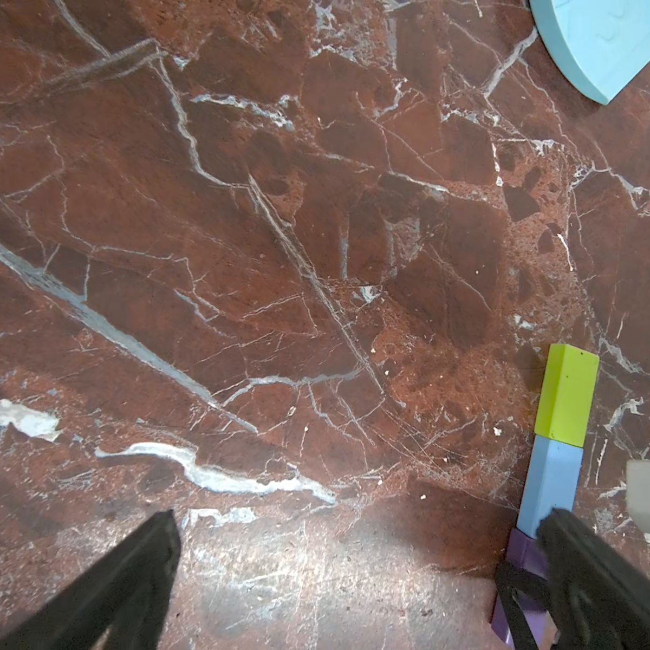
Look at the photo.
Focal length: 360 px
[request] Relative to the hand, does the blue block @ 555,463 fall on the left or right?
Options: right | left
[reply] right
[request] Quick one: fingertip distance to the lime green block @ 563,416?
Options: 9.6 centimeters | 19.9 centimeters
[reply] 19.9 centimeters
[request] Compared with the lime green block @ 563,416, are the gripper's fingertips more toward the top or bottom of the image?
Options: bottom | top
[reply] bottom
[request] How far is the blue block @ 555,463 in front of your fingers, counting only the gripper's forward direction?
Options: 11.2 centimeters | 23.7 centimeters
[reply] 11.2 centimeters
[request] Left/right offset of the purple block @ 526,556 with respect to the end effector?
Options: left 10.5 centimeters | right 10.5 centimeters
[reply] right 10.5 centimeters
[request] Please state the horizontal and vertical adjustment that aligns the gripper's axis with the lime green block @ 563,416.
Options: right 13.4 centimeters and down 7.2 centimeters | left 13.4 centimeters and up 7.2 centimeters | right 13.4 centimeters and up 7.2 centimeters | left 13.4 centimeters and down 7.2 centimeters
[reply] right 13.4 centimeters and down 7.2 centimeters
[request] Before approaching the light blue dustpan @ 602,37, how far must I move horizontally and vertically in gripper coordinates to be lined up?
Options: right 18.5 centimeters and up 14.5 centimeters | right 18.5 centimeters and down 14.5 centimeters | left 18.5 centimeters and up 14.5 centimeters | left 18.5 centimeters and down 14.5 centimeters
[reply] right 18.5 centimeters and up 14.5 centimeters
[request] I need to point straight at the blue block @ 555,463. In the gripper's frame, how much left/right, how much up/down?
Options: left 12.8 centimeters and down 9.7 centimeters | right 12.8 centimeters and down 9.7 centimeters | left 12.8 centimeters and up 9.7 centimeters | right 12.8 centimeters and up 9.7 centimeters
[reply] right 12.8 centimeters and down 9.7 centimeters
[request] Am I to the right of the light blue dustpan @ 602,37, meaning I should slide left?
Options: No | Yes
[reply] No
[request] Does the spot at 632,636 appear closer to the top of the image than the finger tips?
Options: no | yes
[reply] no
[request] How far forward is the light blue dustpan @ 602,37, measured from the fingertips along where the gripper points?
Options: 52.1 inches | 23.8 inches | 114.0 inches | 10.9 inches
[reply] 10.9 inches
